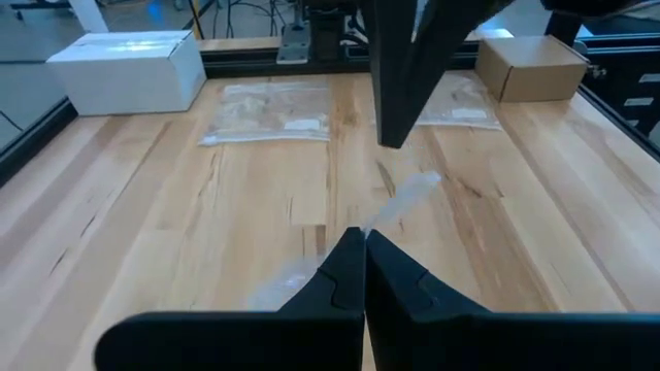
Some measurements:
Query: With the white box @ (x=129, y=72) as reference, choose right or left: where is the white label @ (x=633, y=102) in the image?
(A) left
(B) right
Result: (B)
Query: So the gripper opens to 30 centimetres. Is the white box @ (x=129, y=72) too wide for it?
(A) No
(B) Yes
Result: (A)
